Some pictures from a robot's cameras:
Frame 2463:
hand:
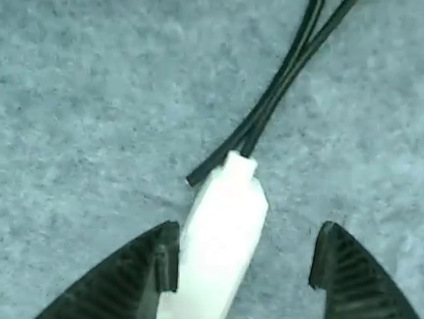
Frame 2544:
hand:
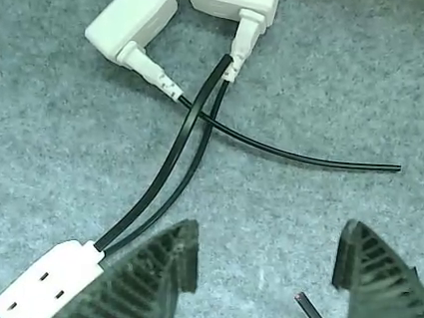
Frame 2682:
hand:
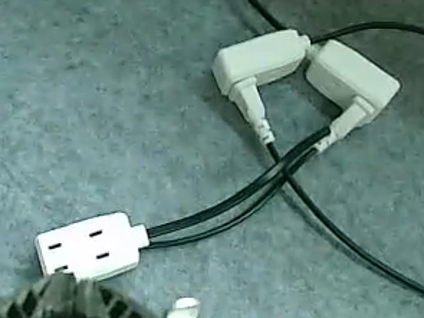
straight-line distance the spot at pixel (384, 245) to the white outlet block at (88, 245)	17.4 centimetres.
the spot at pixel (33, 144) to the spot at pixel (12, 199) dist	3.5 centimetres.
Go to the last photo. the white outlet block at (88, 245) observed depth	32.1 centimetres.
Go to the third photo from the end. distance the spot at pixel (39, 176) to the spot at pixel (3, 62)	4.2 centimetres.
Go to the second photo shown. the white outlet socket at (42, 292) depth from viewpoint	23.6 centimetres.
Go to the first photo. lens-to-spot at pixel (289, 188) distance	15.0 centimetres.
